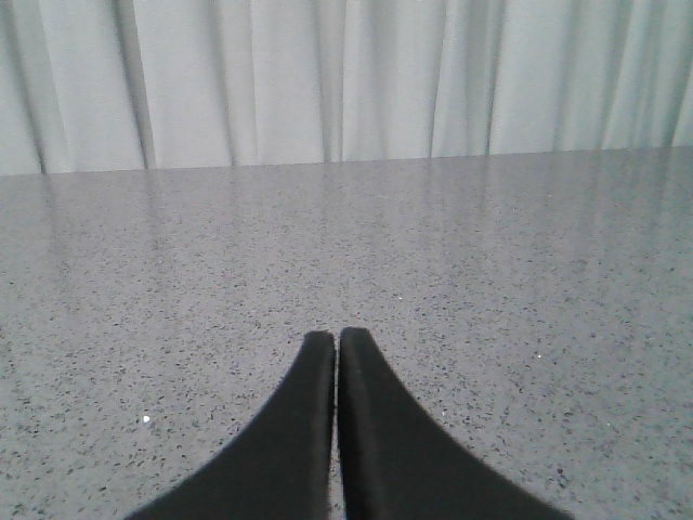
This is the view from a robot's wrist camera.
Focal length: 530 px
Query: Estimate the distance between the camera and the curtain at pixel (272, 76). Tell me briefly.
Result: Roughly 0.702 m.
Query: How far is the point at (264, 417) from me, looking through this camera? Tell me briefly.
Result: Around 0.081 m.
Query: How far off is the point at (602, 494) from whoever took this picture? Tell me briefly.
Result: Approximately 0.227 m.
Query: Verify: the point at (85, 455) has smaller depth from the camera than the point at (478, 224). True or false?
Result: True.
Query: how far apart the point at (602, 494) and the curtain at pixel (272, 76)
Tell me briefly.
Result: Just about 0.603 m.
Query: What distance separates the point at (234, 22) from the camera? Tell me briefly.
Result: Depth: 0.689 m.
